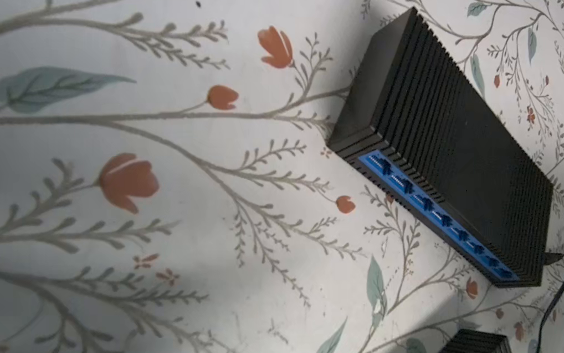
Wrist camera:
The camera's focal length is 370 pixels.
**Question:** whats closer to the camera the point at (x=172, y=8) or the point at (x=370, y=59)
A. the point at (x=370, y=59) B. the point at (x=172, y=8)
**Answer:** B. the point at (x=172, y=8)

**Question:** whats closer to the camera the point at (x=141, y=349) or the point at (x=427, y=252)
A. the point at (x=427, y=252) B. the point at (x=141, y=349)
**Answer:** B. the point at (x=141, y=349)

**Question:** What is the depth value of the point at (x=444, y=55)?
A. 8.2 centimetres B. 17.1 centimetres
**Answer:** B. 17.1 centimetres

**Question:** Work out how far the point at (x=437, y=51) is from the camera's viewpoint.
A. 31.4 centimetres B. 16.8 centimetres
**Answer:** B. 16.8 centimetres

**Question:** Camera-to-point at (x=256, y=27) range?
A. 5.5 centimetres B. 9.3 centimetres C. 15.8 centimetres D. 3.2 centimetres
**Answer:** C. 15.8 centimetres

**Question:** What's the length of the vector from the point at (x=427, y=252) to the point at (x=444, y=55)?
A. 5.1 centimetres B. 9.0 centimetres
**Answer:** B. 9.0 centimetres

